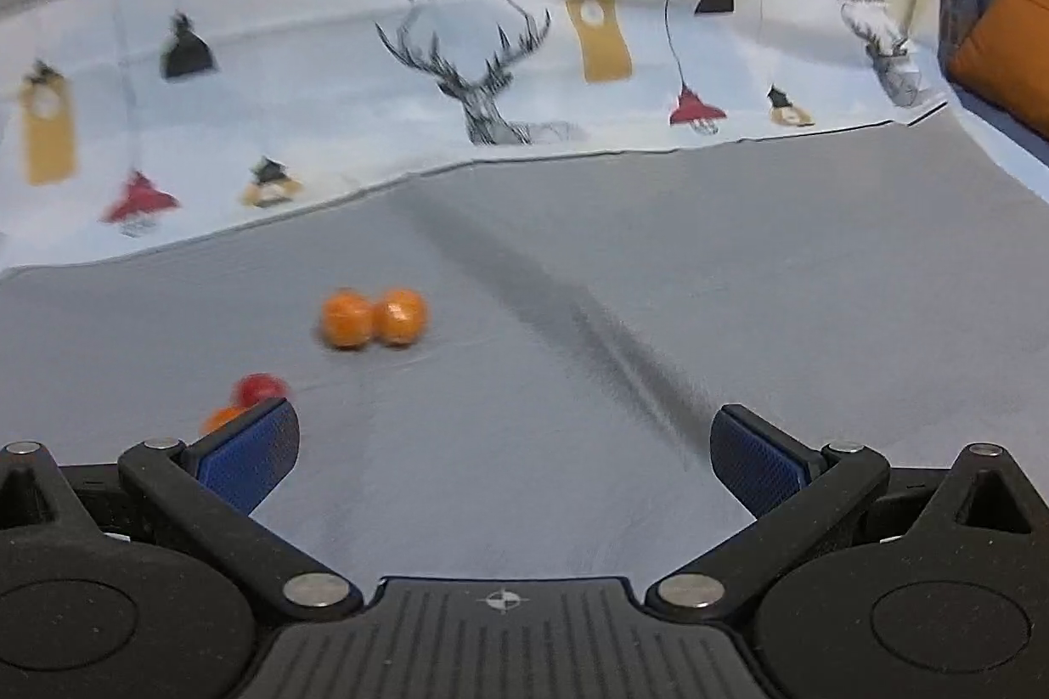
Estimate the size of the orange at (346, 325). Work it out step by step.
Physical span ≈ 3.9 cm
Endpoints: (346, 290), (346, 348)
Apparent span = 348 - 290 = 58 px
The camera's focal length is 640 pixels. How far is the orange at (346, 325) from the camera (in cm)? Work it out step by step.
Distance = focal length × physical span / apparent span = 640 × 3.9 / 58 = 43.0 cm
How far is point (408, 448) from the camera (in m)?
0.342
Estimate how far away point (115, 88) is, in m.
0.534
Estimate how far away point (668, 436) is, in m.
0.345
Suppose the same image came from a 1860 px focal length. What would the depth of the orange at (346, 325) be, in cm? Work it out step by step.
Distance = focal length × physical span / apparent span = 1860 × 3.9 / 58 = 125.1 cm
